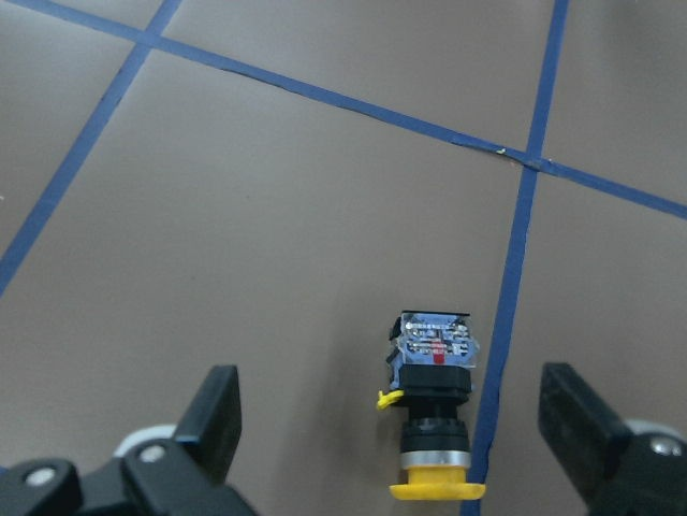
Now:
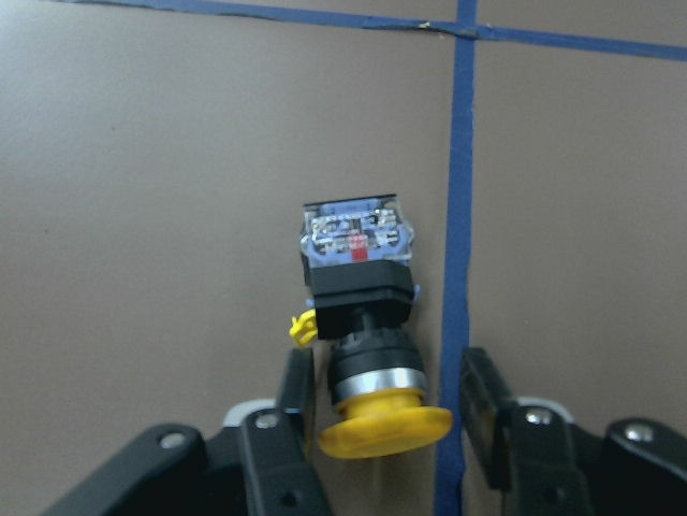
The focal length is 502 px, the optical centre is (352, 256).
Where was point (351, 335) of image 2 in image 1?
[426, 420]
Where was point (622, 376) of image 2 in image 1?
hidden
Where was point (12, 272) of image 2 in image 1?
[168, 309]
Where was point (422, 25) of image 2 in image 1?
[499, 150]
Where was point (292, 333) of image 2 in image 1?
[379, 405]
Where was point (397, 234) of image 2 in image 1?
[467, 347]
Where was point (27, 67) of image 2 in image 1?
[181, 126]
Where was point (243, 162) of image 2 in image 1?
[347, 248]
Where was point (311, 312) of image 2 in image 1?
[396, 393]
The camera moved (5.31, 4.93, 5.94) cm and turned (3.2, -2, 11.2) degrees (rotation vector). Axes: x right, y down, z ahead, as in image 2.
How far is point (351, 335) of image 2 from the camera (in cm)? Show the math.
Match in image 1: (426, 420)
Lens distortion: small
With the camera's turn undone = (426, 420) rotated by (-3.2, 2, -11.2) degrees = (480, 433)
Disparity in x = 480 − 351 = 129 px
Pixels from centre = 480 − 352 = 128 px
Depth = (focal length × move right − pixels from centre × move ahead) ÷ disparity = (502 × 5.31 − 128 × 5.94) ÷ 129 = (2665.62 − 760.32) ÷ 129 = 1905.3 ÷ 129 = 14.8 cm
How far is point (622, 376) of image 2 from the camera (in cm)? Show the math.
Match in image 1: hidden, so can't triangulate
Depth by eye ≈ 17.2 cm
